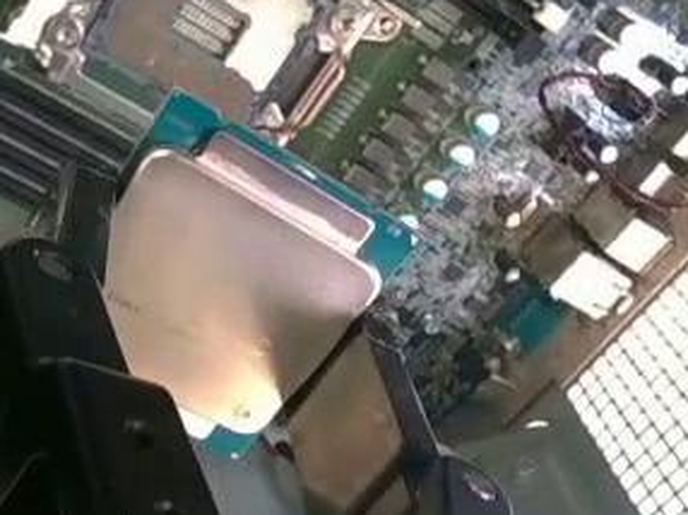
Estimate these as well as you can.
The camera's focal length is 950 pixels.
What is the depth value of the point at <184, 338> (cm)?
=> 14.7 centimetres
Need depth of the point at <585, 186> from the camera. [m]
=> 0.339 metres
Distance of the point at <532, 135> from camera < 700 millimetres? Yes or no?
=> yes
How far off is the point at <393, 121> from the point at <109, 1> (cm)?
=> 9.5 centimetres
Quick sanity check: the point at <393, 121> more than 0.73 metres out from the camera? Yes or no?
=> no
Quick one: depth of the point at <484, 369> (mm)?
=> 356 millimetres
